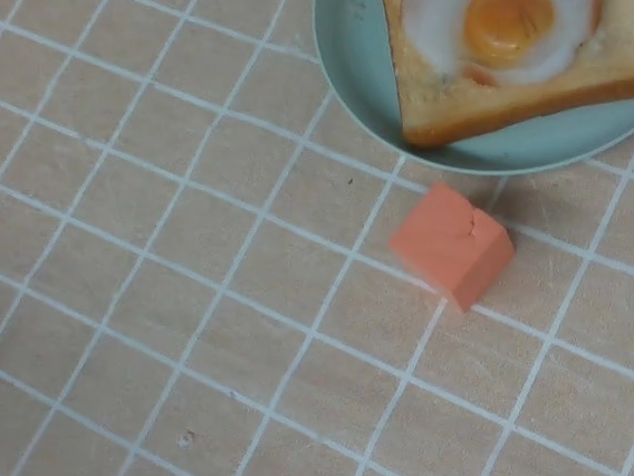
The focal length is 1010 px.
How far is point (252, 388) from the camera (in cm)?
44.5
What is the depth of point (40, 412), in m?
0.47
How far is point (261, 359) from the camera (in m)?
0.45
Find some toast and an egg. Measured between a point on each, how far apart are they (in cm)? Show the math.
Toast: at (622, 56), depth ≈ 42.9 cm
Egg: at (505, 18), depth ≈ 43.8 cm
Difference in the image plane ≈ 5.2 cm
Depth difference = 43.8 − 42.9 = 0.9 cm
Straight-line distance = √(difference in the image plane² + depth difference²) = √(5.2² + 0.9²) = 5.3 cm
